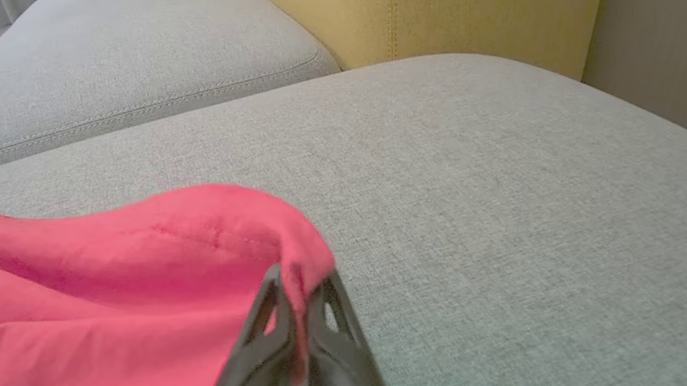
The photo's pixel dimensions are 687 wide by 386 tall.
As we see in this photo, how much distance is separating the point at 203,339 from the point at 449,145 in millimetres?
194

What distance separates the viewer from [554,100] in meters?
0.33

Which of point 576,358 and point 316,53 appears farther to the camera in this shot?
point 316,53

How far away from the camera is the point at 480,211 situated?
0.22 meters

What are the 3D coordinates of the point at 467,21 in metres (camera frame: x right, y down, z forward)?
(0.137, -0.191, 0.542)

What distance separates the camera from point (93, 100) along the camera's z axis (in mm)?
496

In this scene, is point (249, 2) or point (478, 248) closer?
point (478, 248)

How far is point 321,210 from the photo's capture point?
22.5 cm

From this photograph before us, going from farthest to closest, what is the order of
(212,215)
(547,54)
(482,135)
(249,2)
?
(249,2)
(547,54)
(482,135)
(212,215)

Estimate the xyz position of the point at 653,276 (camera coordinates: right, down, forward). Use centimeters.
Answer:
(11.9, 3.3, 18.2)

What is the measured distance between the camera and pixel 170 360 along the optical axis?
116 millimetres

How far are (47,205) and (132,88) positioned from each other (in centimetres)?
29.7

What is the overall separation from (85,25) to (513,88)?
2.150 feet

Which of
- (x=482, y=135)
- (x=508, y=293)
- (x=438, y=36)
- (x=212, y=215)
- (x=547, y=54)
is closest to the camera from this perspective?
(x=212, y=215)

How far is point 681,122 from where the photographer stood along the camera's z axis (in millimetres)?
573

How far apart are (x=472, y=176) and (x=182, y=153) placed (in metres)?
0.18

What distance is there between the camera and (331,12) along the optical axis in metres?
0.63

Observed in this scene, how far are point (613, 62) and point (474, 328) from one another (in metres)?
0.59

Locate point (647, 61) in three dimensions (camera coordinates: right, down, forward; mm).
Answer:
(362, -156, 588)

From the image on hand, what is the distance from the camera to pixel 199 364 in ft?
0.38

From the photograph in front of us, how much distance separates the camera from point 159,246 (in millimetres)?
143

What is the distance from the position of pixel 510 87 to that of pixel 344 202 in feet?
0.61

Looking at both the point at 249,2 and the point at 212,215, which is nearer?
the point at 212,215
